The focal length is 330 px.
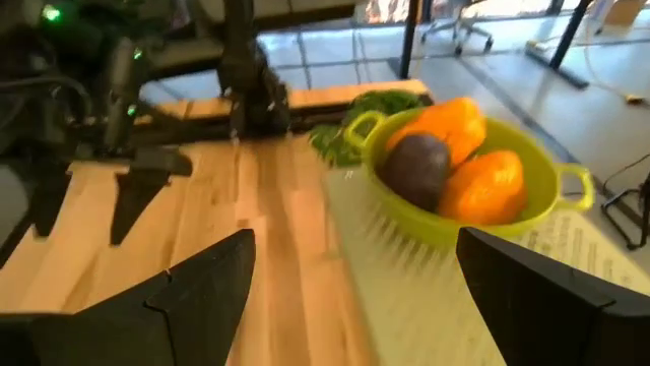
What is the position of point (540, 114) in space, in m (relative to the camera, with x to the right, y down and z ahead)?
(1.496, -0.502, 2.349)

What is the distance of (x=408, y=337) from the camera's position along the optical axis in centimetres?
22.9

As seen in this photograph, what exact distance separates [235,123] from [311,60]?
254.4 cm

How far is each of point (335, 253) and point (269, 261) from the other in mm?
92

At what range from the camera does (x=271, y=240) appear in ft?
1.584

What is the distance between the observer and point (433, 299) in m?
0.250

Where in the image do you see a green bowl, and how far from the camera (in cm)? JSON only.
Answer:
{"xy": [533, 198], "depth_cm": 25.0}

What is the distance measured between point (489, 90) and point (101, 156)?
2.806 meters

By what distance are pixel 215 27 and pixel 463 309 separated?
897mm

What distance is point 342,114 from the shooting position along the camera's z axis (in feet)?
2.309

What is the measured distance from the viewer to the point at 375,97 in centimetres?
56.3

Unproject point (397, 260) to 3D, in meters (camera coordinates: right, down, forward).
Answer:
(0.054, 0.064, 0.275)

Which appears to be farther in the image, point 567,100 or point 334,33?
point 334,33

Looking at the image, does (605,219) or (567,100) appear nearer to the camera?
(605,219)

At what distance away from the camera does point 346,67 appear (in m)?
2.899

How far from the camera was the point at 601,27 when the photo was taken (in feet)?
11.792

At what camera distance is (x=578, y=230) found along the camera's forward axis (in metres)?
0.297

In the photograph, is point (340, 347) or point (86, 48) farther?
point (340, 347)
